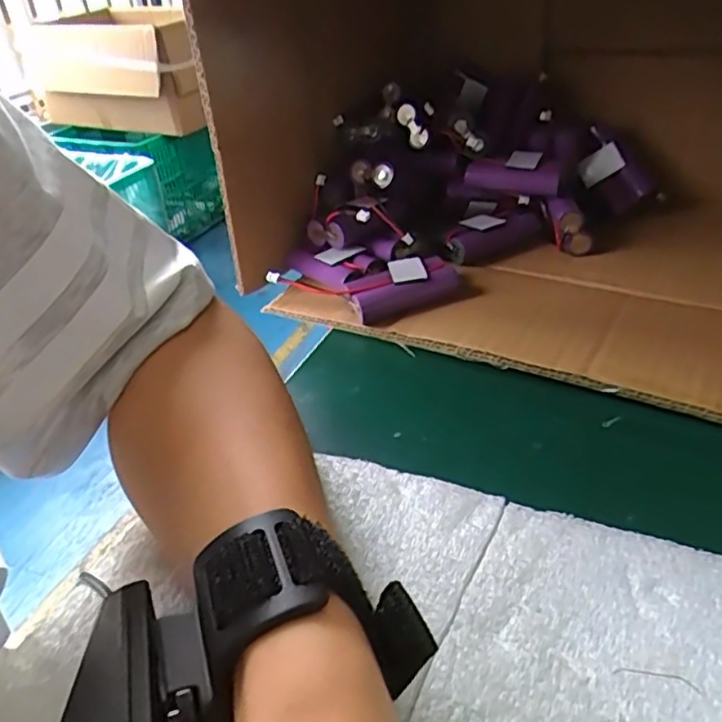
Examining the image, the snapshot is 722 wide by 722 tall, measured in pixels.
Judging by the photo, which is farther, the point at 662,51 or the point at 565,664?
the point at 662,51

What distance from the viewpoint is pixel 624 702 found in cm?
18.6

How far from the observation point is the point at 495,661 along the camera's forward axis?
19.9cm

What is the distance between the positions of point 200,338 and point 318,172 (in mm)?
226

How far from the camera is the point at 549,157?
43.3 centimetres

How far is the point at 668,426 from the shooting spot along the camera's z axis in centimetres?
30.6

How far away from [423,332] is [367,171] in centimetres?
13.8

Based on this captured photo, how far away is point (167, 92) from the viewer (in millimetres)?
1923

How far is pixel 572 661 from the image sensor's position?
0.650ft

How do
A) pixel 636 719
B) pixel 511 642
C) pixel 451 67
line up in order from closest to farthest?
pixel 636 719
pixel 511 642
pixel 451 67

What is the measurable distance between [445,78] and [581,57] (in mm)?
124

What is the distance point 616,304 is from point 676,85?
0.901 feet

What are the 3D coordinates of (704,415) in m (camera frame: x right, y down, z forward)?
(0.160, 0.025, 0.295)

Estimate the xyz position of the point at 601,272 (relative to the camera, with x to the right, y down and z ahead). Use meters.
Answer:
(0.156, -0.058, 0.410)

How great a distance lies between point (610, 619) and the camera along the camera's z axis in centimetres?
20.8

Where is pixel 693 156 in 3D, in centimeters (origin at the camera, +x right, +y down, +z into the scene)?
(37.2, -22.9, 70.8)

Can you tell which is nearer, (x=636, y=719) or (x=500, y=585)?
(x=636, y=719)

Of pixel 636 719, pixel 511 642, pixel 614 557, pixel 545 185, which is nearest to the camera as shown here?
pixel 636 719

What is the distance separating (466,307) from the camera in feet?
1.249

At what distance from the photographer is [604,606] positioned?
0.212m

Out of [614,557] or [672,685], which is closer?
[672,685]

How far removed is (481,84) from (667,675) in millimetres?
432

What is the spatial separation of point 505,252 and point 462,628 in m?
0.300
